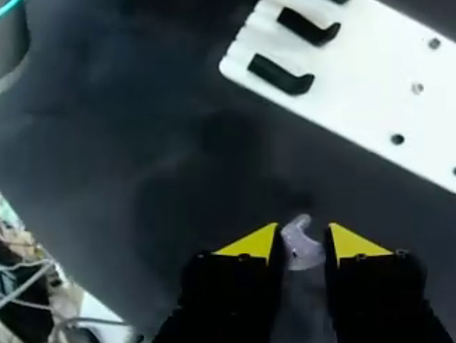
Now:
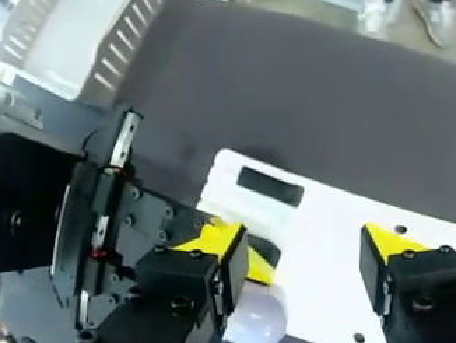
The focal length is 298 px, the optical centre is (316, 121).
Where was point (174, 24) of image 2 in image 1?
out of view
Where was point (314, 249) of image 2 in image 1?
[367, 50]
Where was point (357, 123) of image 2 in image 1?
out of view
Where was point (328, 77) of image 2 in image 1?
out of view
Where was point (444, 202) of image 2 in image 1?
out of view
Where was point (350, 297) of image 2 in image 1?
[397, 98]
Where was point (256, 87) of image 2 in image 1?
out of view
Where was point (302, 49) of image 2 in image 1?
out of view
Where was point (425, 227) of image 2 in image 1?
out of view
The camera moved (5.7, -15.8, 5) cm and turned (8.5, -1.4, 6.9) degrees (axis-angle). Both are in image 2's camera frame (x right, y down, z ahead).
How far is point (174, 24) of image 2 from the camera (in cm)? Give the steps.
Match in image 1: out of view, so can't triangulate
Depth by eye: about 34.9 cm
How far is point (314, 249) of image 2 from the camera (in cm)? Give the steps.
Match in image 1: (367, 50)
Lens distortion: too large to triangulate
Depth by eye: about 26.3 cm
